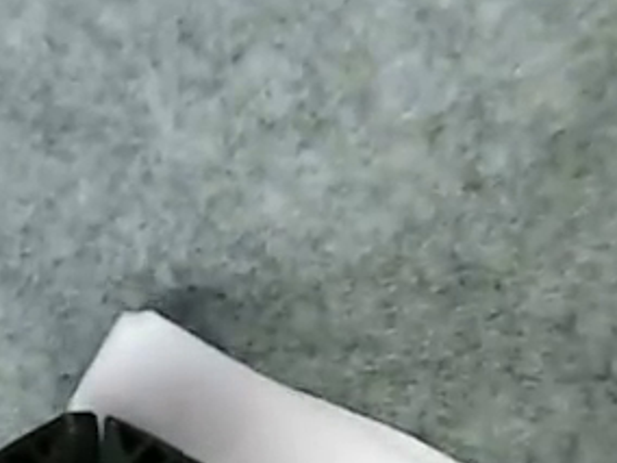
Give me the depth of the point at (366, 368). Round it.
About 13 centimeters.
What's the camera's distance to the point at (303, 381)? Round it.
About 13 centimeters.
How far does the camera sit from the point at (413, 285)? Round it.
About 13 centimeters.
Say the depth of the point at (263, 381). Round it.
About 13 centimeters.
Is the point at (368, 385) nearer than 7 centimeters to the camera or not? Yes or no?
No.
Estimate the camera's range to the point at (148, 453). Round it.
About 11 centimeters.
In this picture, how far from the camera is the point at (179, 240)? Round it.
About 12 centimeters.
